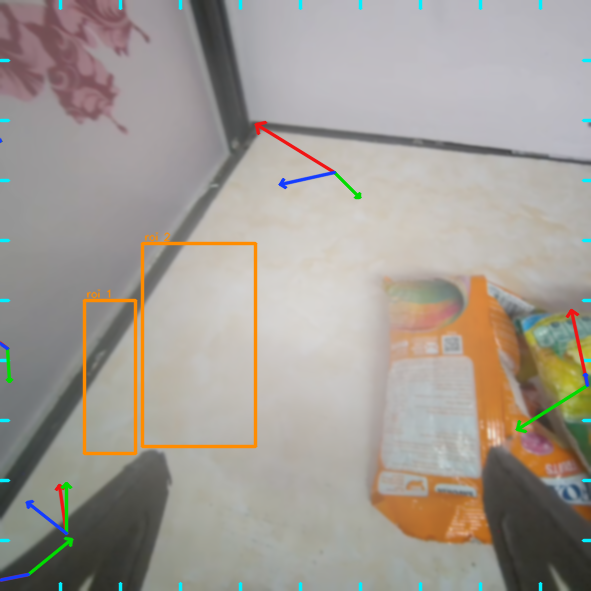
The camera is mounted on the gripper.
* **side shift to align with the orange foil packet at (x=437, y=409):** right by 2.8 inches
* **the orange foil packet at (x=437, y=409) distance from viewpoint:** 7.7 inches
